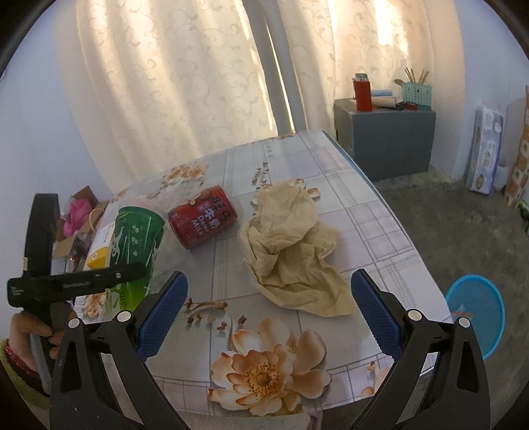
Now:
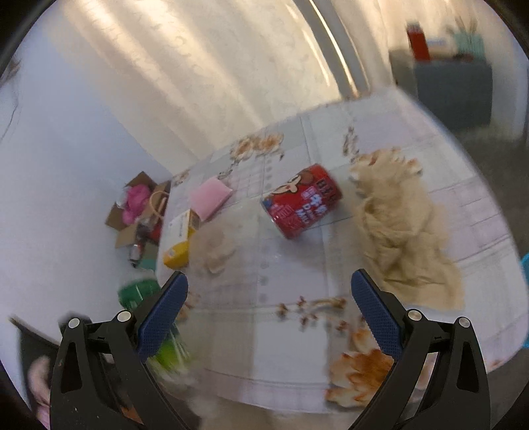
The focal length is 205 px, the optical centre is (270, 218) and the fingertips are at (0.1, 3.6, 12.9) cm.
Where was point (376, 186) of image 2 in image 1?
[266, 205]
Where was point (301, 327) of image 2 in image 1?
[187, 327]
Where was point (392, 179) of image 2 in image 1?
[286, 202]
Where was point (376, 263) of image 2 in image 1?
[252, 268]
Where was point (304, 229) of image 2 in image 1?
[200, 241]
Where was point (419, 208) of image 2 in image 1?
[303, 223]
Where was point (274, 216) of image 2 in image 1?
[173, 224]
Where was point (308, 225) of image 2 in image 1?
[203, 237]
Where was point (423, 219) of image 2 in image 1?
[304, 232]
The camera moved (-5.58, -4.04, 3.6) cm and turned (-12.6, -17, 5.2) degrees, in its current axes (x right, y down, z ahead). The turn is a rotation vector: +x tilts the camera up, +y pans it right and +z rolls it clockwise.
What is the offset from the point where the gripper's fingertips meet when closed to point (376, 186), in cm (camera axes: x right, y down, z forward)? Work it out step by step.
Same point in image 1: (266, 205)
Lens distortion: too large to triangulate
Depth ~ 22.1 cm
Right of the camera ~ 12.8 cm
Down from the camera ~ -3.9 cm
Offset = (right, down, depth) - fingertips = (12.8, -3.9, 22.1) - (0.1, 3.6, 12.9) = (12.7, -7.5, 9.2) cm
Between the fingers? no
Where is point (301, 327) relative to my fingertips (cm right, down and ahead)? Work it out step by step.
Same point in image 1: (187, 327)
Lens distortion: too large to triangulate
Depth ~ 20.4 cm
Right of the camera ~ 3.4 cm
Down from the camera ~ 12.3 cm
Offset = (right, down, depth) - fingertips = (3.4, 12.3, 20.4) - (0.1, 3.6, 12.9) = (3.3, 8.7, 7.5) cm
Between the fingers? no
